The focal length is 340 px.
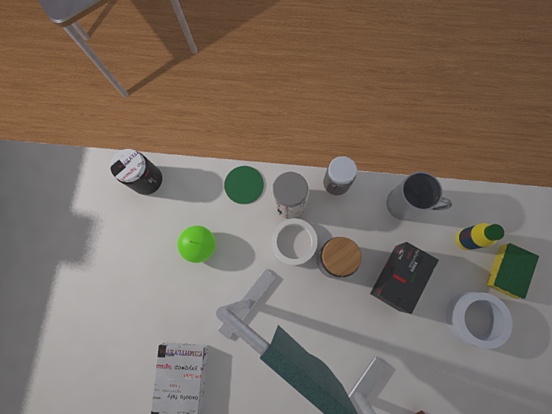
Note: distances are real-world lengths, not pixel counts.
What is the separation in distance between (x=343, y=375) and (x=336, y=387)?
23.1 centimetres

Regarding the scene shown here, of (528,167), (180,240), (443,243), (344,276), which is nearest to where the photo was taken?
(344,276)

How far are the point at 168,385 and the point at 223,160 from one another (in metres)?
0.484

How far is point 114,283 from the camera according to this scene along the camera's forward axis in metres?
0.734

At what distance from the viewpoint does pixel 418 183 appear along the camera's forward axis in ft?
2.332

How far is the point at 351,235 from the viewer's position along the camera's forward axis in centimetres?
74.0

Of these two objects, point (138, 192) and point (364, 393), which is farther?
point (138, 192)

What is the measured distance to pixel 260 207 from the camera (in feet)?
2.499

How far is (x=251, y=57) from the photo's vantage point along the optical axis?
5.178ft

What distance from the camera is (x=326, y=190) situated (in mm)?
756

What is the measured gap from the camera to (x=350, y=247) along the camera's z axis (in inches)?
24.55

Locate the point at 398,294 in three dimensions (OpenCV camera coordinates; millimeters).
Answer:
(232, 165, 638)

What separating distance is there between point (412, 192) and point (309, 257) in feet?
0.907

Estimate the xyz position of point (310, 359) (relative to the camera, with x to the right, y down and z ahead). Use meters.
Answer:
(0.052, 0.232, 0.509)

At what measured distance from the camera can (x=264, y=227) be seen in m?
0.751

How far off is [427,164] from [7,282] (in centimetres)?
145.6

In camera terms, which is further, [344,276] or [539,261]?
[539,261]
